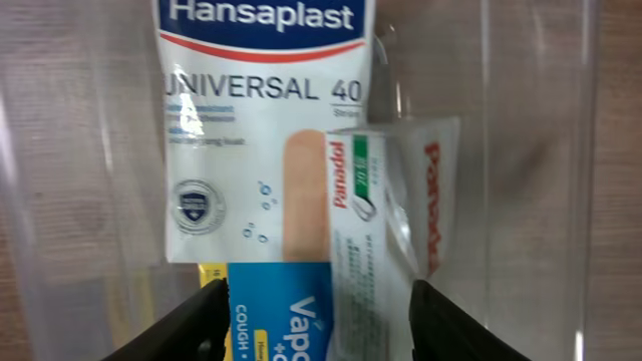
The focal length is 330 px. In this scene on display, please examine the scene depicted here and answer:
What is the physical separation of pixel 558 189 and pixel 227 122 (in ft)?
0.65

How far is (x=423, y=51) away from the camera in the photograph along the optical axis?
17.6 cm

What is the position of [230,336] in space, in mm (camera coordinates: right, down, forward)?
(-39, 66, 137)

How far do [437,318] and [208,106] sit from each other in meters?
0.10

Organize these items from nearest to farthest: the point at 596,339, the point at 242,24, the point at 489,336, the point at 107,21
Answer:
the point at 489,336 < the point at 242,24 < the point at 107,21 < the point at 596,339

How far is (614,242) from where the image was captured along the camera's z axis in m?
0.21

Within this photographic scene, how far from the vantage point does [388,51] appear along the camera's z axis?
17.3 cm

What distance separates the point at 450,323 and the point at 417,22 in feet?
0.52

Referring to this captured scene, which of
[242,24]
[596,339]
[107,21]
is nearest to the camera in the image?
[242,24]

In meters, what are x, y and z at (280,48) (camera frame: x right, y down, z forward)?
(-0.015, -0.048, 0.117)

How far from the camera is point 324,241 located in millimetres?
132

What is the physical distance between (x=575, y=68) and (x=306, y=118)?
175mm

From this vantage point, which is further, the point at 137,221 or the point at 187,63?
the point at 137,221

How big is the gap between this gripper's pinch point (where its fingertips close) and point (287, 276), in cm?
4.1

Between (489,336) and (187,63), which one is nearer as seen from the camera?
(489,336)

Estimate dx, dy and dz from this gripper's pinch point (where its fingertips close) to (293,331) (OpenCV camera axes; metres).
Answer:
(-0.011, 0.030, 0.043)

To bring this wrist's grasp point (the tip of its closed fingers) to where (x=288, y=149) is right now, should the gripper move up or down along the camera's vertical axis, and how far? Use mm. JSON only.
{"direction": "up", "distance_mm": 46}

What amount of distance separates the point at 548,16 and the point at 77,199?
271 mm

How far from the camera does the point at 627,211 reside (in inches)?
8.21

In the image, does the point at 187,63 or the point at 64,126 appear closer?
the point at 187,63

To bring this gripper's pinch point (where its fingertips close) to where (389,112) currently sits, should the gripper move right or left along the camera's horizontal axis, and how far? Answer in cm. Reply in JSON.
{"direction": "right", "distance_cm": 3.8}

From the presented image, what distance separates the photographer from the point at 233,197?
0.12m

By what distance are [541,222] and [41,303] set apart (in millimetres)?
282

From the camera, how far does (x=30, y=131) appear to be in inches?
5.99

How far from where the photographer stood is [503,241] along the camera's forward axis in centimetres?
19.8

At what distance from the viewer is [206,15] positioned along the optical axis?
114 millimetres

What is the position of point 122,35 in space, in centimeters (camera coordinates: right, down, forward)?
(-9.4, -6.9, 15.3)
